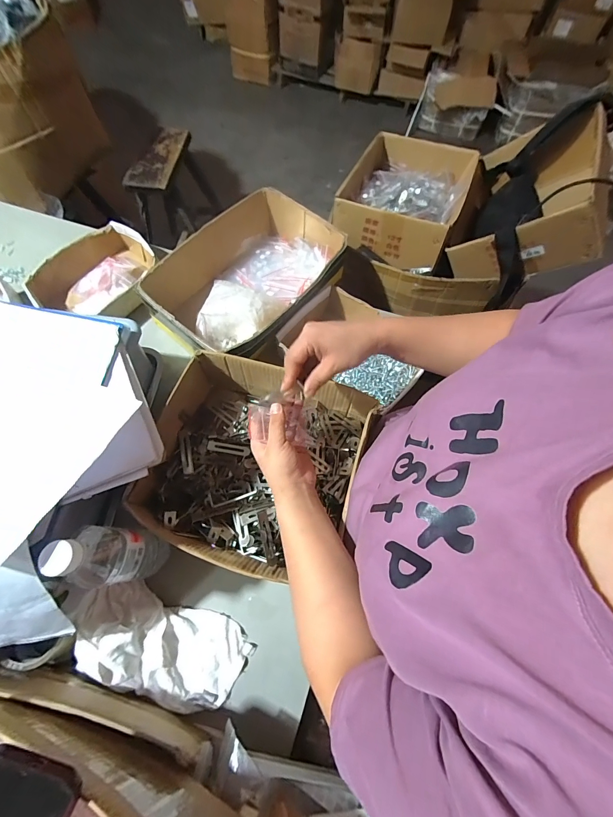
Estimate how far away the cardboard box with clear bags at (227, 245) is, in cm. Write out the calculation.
Edge pixels: (305, 207), (177, 336)
Actual size ≈ 35.3 cm
Size in pixels = √((305 - 177)² + (336 - 207)²) = 182 px
Focal length ≈ 330 px
Distance = focal length · actual size / size in pixels = 330 · 35.3 / 182 = 64.0 cm
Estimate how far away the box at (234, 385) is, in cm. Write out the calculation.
Edge pixels: (280, 367), (187, 554)
Actual size ≈ 32.2 cm
Size in pixels = √((280 - 187)² + (554 - 367)²) = 209 px
Distance = focal length · actual size / size in pixels = 330 · 32.2 / 209 = 50.8 cm
